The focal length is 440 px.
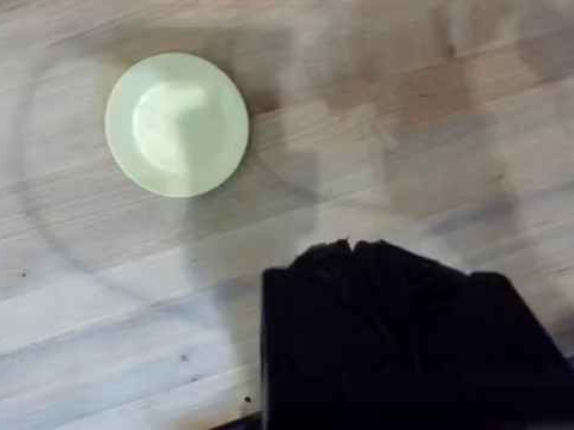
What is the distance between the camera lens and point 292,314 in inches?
5.70

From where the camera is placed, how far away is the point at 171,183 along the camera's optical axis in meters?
0.364

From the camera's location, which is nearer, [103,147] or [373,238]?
[103,147]

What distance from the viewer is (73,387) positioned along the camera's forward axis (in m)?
0.393

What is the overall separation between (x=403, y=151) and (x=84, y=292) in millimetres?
316

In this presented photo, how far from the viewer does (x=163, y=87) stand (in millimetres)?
342

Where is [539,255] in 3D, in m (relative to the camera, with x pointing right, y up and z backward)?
(0.264, -0.042, -0.479)

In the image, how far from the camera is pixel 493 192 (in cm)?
44.6

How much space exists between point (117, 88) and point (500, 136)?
349 mm

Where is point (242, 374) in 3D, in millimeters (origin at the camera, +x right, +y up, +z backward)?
(-45, -160, -432)

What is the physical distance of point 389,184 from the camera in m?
0.417

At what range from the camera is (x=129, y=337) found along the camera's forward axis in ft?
1.291

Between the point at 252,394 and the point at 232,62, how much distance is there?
32.0cm

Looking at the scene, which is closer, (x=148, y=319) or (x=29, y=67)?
(x=29, y=67)

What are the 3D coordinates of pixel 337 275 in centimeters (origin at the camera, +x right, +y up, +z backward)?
(1.9, -2.3, -16.6)

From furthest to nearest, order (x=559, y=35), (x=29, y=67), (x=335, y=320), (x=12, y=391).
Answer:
(x=559, y=35)
(x=12, y=391)
(x=29, y=67)
(x=335, y=320)

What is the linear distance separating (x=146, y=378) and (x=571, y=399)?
380mm

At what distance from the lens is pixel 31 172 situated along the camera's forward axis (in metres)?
0.338

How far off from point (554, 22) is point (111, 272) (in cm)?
45.5

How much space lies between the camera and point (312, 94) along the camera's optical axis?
1.239ft

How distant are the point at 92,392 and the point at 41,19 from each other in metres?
0.326

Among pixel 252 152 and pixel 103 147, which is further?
pixel 252 152

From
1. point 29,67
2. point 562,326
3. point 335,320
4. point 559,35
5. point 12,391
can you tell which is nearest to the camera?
point 335,320
